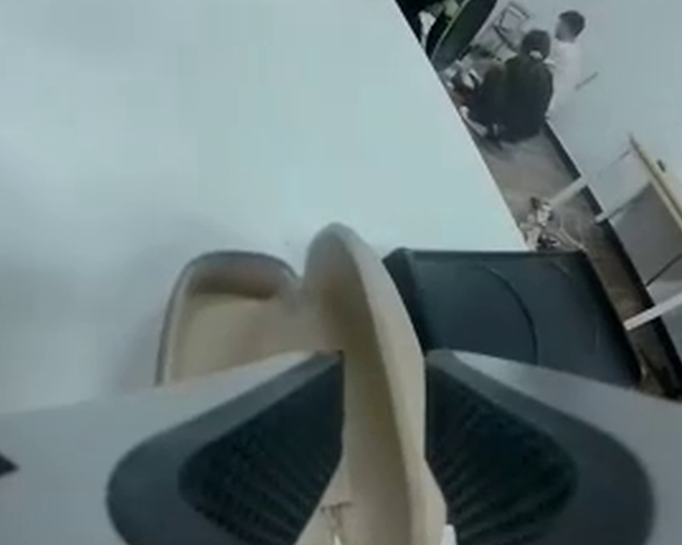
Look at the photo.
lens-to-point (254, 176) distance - 28 centimeters
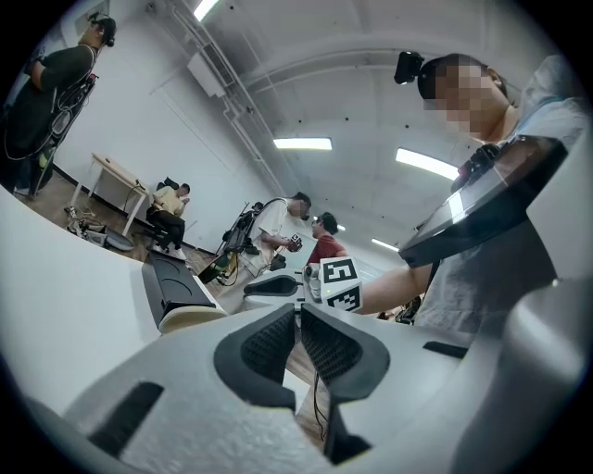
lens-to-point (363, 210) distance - 427 centimeters
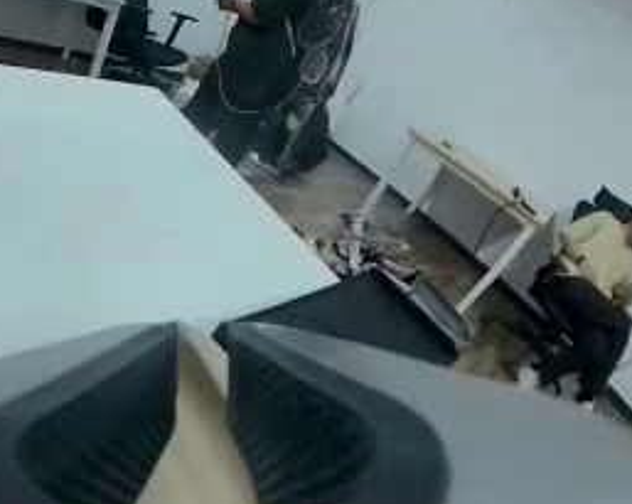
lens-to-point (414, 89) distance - 318 centimeters
